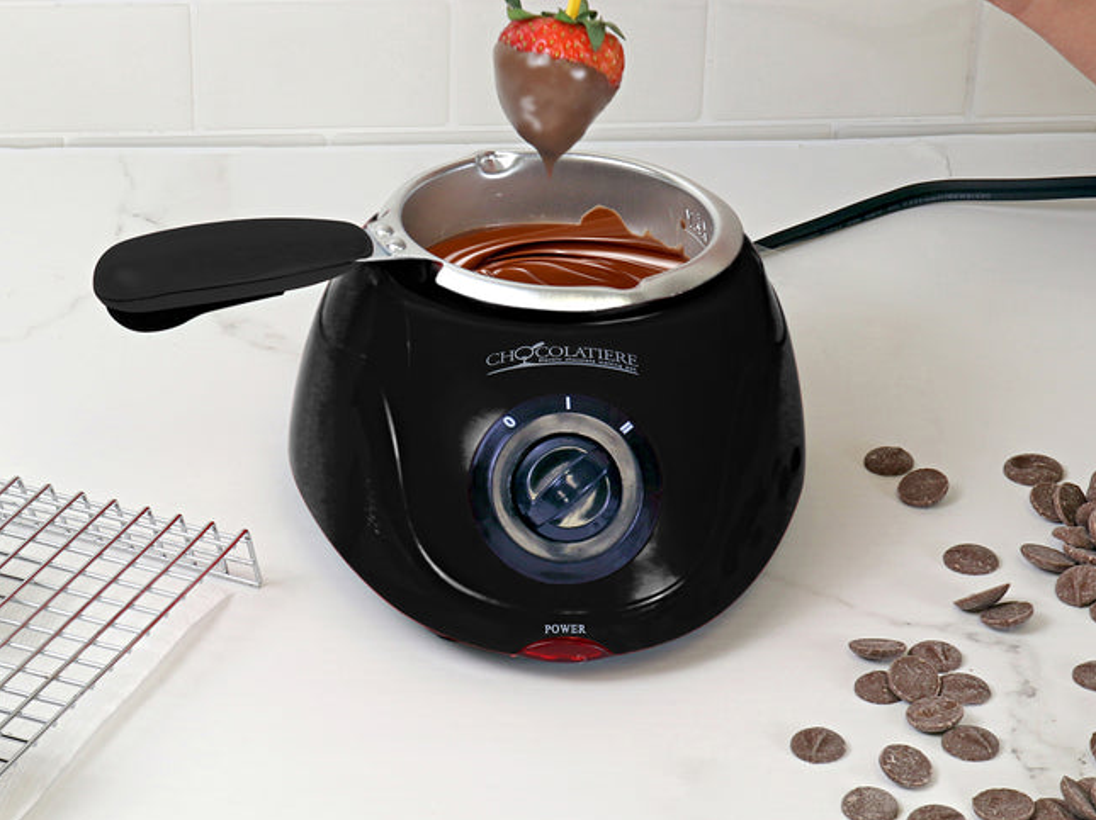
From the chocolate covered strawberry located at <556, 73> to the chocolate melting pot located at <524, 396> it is 8.4 centimetres.
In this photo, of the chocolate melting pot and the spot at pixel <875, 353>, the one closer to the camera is the chocolate melting pot.
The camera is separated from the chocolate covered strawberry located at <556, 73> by 70.7 centimetres.
